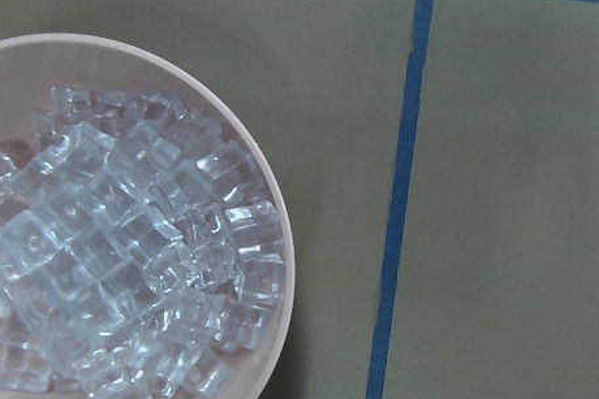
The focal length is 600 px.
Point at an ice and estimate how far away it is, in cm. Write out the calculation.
Location: (25, 371)
Opposite edges: (0, 366), (51, 371)
Size in the image = √((51 − 0)² + (371 − 366)²) = 51 px
Physical size ≈ 2.5 cm
Distance = focal length × physical size / size in the image = 600 × 2.5 / 51 = 29.4 cm
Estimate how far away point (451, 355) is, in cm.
35.8
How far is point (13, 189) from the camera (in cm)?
30.4
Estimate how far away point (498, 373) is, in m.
0.358
